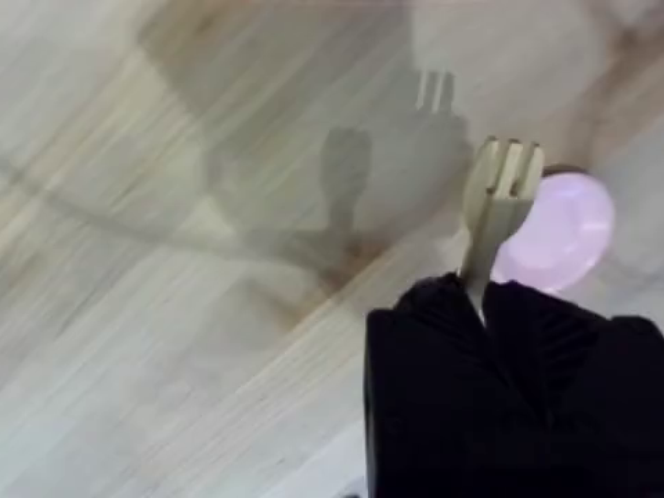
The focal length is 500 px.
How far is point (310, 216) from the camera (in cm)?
26.9
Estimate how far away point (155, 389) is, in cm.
30.2
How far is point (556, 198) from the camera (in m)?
0.29
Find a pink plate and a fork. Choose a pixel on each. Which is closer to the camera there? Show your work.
Pink plate: at (559, 234), depth ≈ 30.3 cm
Fork: at (494, 208), depth ≈ 18.8 cm
Comparison: 18.8 < 30.3
Closer to the camera: fork
